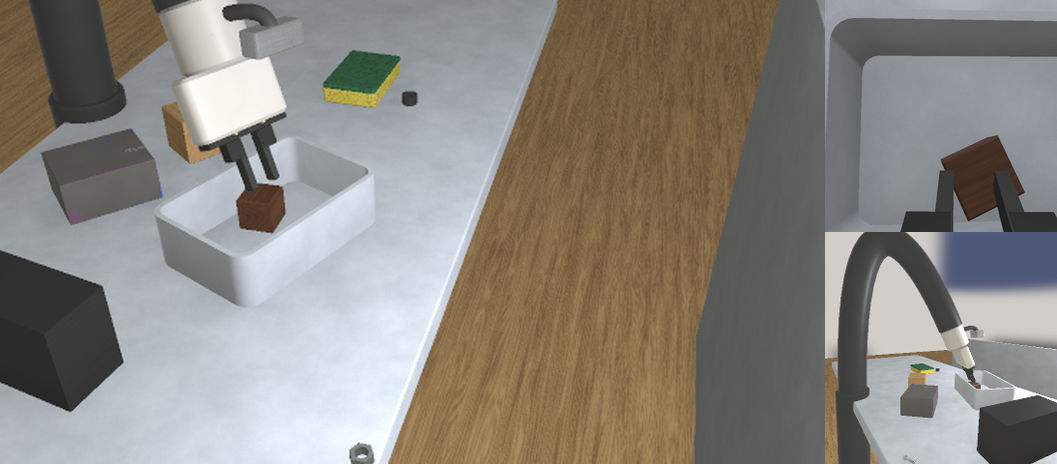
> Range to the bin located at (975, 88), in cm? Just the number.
17.9
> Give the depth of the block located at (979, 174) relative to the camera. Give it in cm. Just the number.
13.7
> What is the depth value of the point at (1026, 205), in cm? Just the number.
16.9
